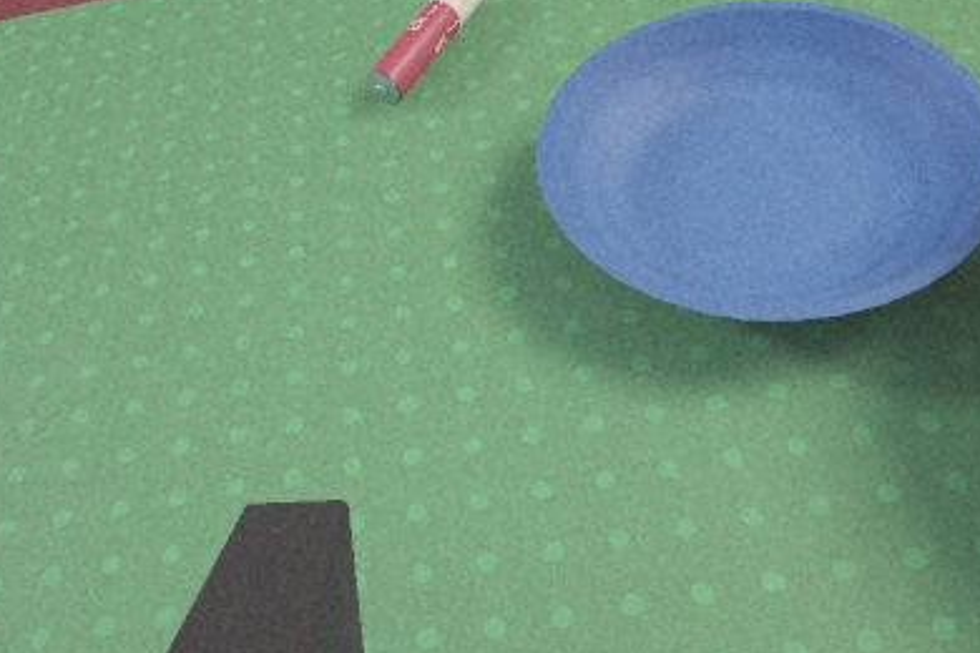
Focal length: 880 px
<question>Figure out the three-component gripper-frame offset to the battery at pixel <425, 38>.</question>
<answer>39 millimetres to the left, 46 millimetres up and 167 millimetres forward</answer>
<question>Figure out the three-component gripper-frame offset to the bowl at pixel <772, 159>.</question>
<answer>37 millimetres to the right, 23 millimetres up and 120 millimetres forward</answer>
<question>Figure out the three-component gripper-frame offset to the point at <978, 46>.</question>
<answer>92 millimetres to the right, 45 millimetres up and 145 millimetres forward</answer>
<question>Figure out the three-component gripper-frame offset to the point at <162, 244>.</question>
<answer>102 millimetres to the left, 1 millimetre up and 134 millimetres forward</answer>
<question>Measure how far the point at <616, 209> is from the gripper's fingertips.</question>
<answer>115 millimetres</answer>
